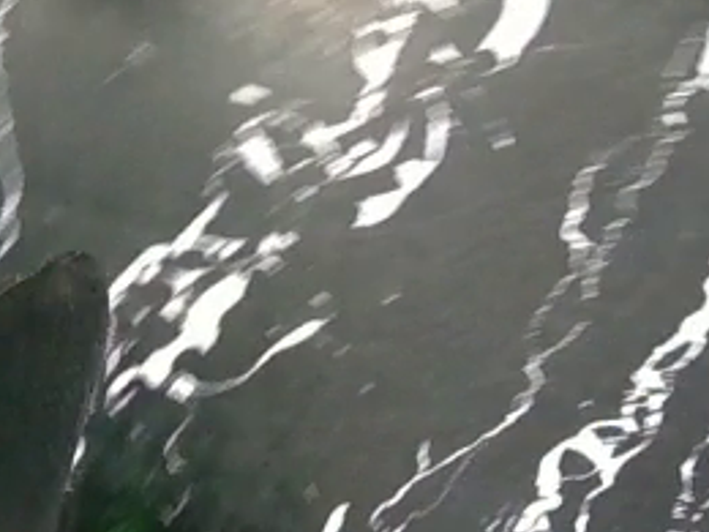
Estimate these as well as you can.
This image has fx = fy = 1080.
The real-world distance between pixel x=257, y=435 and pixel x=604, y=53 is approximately 5.5 in.
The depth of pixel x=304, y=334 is 11.4 in.
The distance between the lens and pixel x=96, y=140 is 9.9 in.
